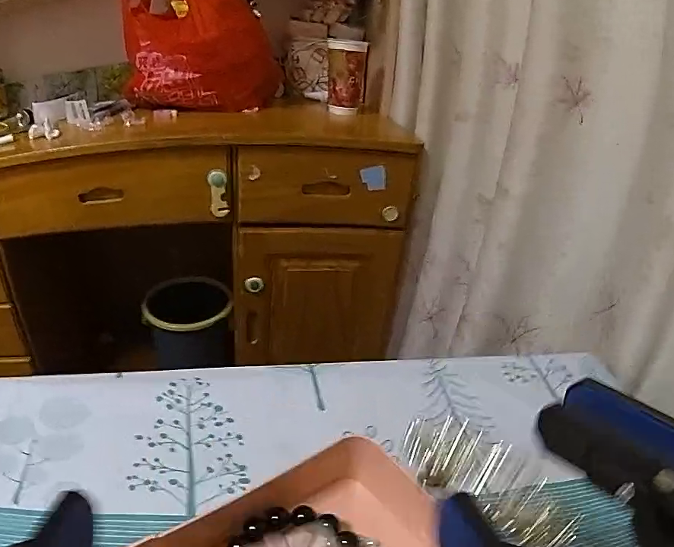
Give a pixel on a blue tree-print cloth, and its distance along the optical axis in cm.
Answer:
(112, 434), 30.0 cm

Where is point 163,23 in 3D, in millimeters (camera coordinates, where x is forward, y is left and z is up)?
(779, 304, 508)

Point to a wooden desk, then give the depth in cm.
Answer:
[142,191], 79.7 cm

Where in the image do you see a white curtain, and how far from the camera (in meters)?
(606, 123), 0.474 meters

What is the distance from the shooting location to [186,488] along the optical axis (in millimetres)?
271

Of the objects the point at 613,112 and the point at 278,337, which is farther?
the point at 278,337

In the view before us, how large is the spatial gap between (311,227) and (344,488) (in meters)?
0.657

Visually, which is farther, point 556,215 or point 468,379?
point 556,215

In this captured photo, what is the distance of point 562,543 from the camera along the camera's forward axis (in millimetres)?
263

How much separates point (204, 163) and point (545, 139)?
1.828 ft

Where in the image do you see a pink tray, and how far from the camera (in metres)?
[386,488], 0.273 metres

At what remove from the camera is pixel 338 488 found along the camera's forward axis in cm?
28.6

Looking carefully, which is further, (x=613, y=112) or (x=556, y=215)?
(x=556, y=215)

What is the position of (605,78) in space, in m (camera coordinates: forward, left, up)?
(0.456, -0.322, 0.245)

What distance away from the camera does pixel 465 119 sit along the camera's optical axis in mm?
716

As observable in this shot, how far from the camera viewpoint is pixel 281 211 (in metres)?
0.872

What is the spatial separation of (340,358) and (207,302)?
405mm

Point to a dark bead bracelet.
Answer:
(287,516)

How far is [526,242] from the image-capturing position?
59.8cm

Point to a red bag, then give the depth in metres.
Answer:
[195,47], 0.800 metres

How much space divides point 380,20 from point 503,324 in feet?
2.546

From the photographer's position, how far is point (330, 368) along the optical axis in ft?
1.282

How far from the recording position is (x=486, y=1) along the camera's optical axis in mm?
610
